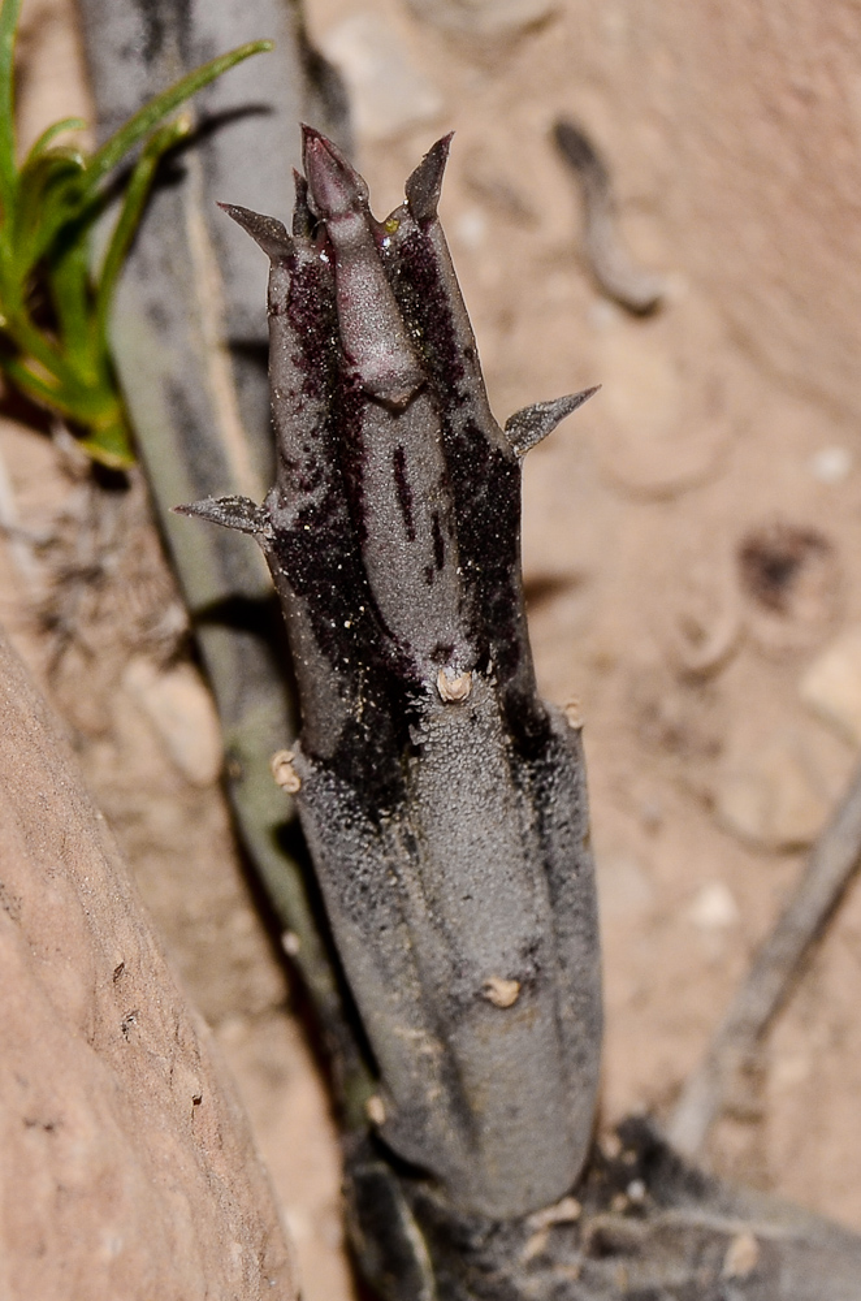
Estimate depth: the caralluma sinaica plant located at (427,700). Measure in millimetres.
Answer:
about 108 mm
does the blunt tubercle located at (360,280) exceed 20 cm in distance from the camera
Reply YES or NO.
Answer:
NO
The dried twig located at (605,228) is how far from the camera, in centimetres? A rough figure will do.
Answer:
about 16 cm
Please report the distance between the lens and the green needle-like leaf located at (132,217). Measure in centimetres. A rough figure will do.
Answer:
about 13 cm
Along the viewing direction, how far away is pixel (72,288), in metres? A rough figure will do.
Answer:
about 0.13 m
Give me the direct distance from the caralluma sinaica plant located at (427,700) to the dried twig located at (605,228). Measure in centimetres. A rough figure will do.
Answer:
about 7 cm
